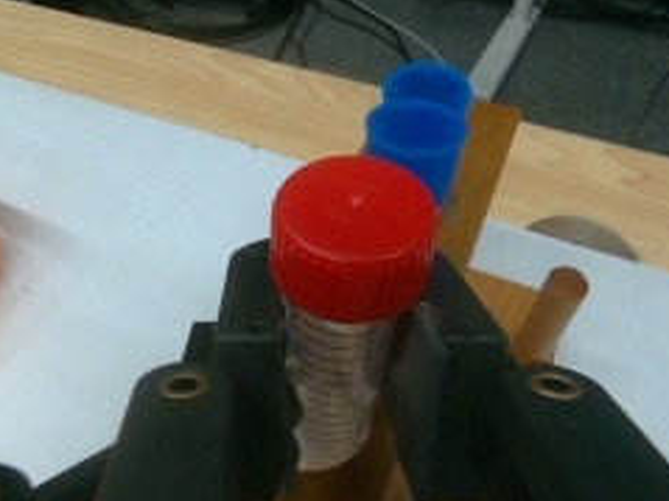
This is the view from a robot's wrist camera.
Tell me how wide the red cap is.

About 2 cm

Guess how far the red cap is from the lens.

About 8 cm

